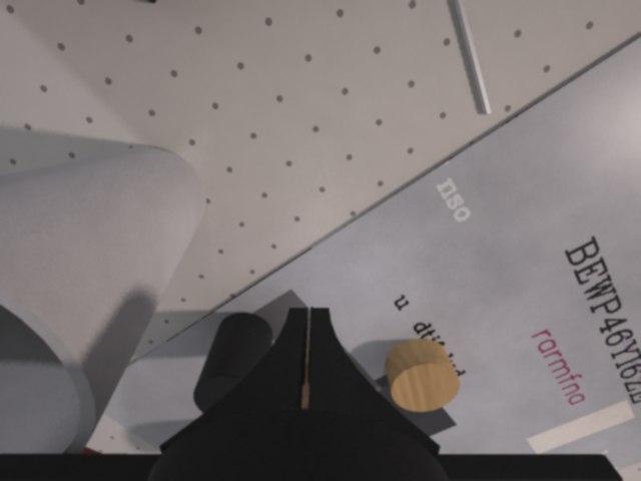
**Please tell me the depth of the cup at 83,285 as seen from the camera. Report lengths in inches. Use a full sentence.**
The cup at 83,285 is at a depth of 2.9 inches.

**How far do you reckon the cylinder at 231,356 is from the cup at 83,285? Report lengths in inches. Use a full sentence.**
The distance from the cylinder at 231,356 to the cup at 83,285 is 4.2 inches.

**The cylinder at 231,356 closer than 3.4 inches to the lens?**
No

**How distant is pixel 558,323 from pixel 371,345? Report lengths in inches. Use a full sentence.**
Pixel 558,323 lies at a distance from pixel 371,345 of about 4.5 inches.

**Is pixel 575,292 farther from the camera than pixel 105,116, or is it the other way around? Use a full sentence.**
Of pixel 575,292 and pixel 105,116, the more distant from the viewpoint is pixel 575,292.

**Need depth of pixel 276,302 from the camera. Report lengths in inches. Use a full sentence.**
Measured from the camera, pixel 276,302 is 7.8 inches away.

